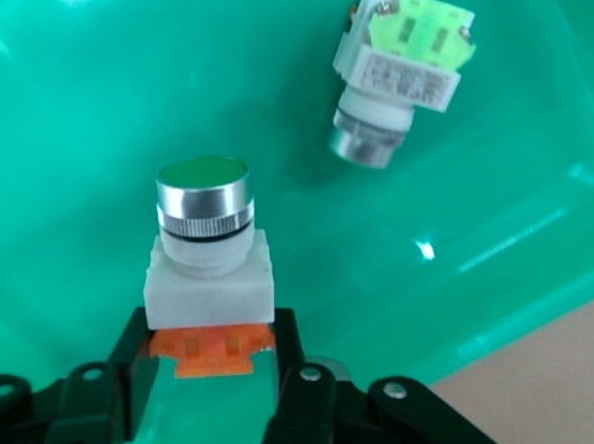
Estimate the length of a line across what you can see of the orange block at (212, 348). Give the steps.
Actual size ≈ 1.5 cm
Opposite edges: (211, 327), (214, 375)
Size in pixels = √((214 − 211)² + (375 − 327)²) = 48 px
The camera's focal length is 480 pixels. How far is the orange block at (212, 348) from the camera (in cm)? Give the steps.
Depth = focal length × actual size / size in pixels = 480 × 1.5 / 48 = 15.0 cm
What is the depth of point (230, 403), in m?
0.257
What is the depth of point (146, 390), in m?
0.145
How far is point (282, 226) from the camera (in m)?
0.218
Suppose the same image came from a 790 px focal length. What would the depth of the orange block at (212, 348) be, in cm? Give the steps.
Depth = focal length × actual size / size in pixels = 790 × 1.5 / 48 = 24.7 cm
